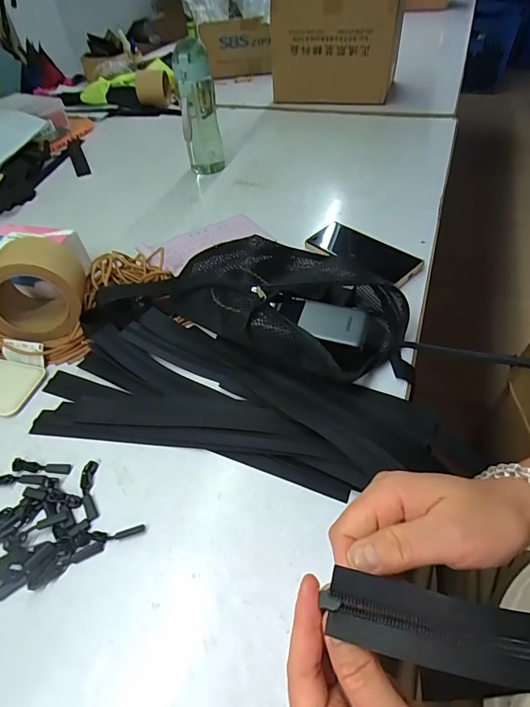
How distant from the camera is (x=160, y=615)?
30.2cm

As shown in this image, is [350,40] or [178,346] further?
[350,40]

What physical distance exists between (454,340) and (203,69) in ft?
5.448

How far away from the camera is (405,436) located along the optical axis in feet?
1.253

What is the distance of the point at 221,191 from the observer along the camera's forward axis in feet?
2.541

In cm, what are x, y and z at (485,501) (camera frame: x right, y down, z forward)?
(12.3, 8.2, 22.0)

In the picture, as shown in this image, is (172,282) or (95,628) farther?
(172,282)

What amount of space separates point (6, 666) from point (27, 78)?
2.226 meters

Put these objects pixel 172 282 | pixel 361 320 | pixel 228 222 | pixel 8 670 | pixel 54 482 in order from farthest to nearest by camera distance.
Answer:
pixel 228 222
pixel 172 282
pixel 361 320
pixel 54 482
pixel 8 670

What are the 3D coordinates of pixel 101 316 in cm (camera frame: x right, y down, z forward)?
(-19.7, -4.4, 47.7)

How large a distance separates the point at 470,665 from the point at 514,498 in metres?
0.089

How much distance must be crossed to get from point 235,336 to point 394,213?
940 millimetres

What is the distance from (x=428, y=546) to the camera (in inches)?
8.15

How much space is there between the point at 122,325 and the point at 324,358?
24.7cm

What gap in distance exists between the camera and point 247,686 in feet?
0.891

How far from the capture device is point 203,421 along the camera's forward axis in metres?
0.399

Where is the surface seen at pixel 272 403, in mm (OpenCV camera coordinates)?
(8, 52, 410)

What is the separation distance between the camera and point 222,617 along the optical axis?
29.8 cm

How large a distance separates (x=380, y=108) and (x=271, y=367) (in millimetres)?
843

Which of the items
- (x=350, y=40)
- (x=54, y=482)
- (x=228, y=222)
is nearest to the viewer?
(x=54, y=482)

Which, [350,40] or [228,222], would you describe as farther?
[350,40]

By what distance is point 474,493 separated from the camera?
22.3 cm

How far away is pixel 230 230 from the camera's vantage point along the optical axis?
2.108 ft
